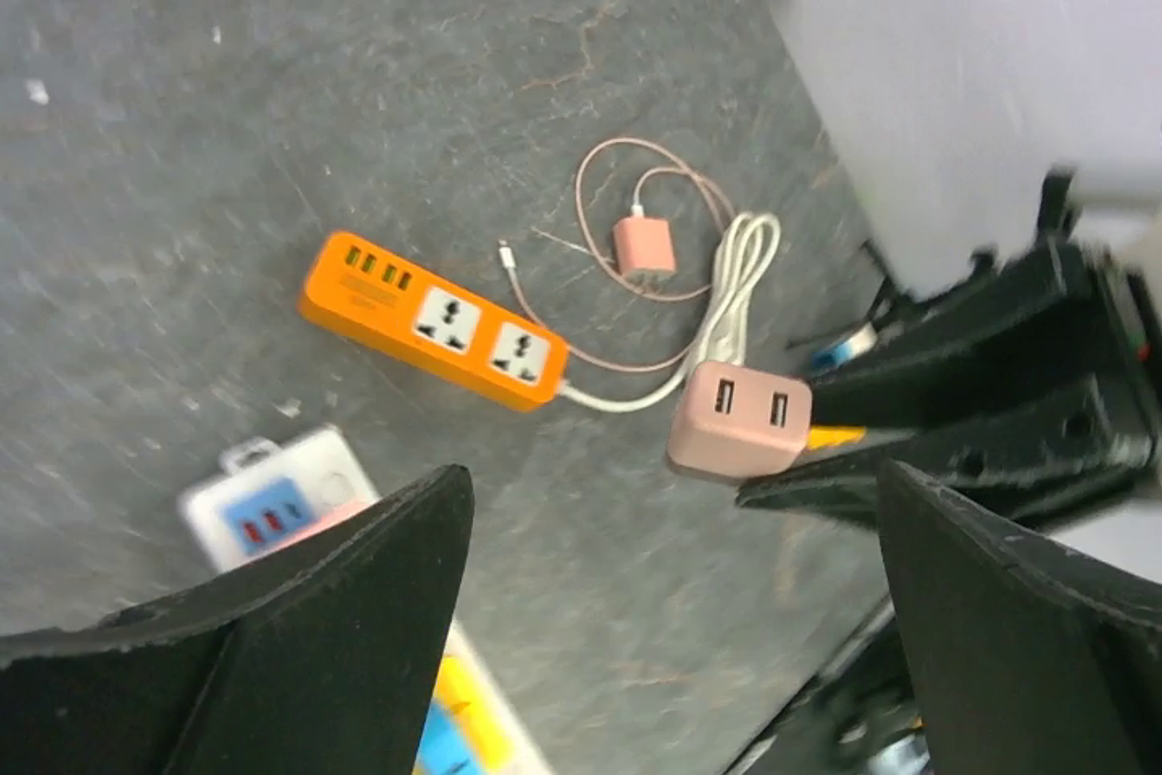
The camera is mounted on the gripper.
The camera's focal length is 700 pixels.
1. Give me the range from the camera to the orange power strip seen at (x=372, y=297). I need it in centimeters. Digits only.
40.4
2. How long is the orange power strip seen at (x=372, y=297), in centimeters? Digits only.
15.7
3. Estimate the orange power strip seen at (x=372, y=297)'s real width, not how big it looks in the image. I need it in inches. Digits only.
2.2
